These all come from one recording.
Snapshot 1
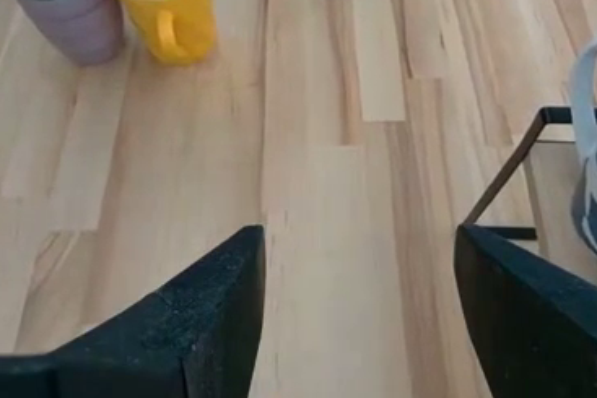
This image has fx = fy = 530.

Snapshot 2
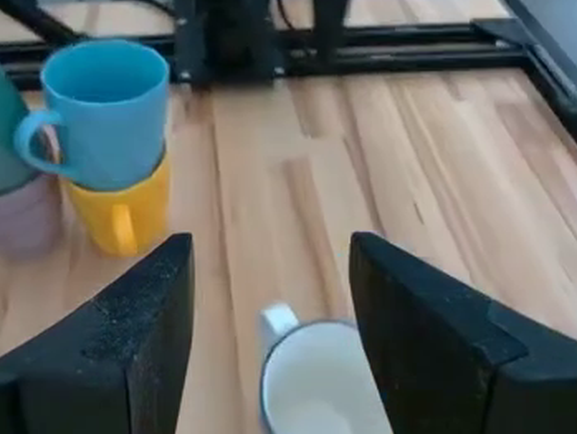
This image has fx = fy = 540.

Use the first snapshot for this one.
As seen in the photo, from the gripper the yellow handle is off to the left.
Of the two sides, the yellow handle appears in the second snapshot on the left.
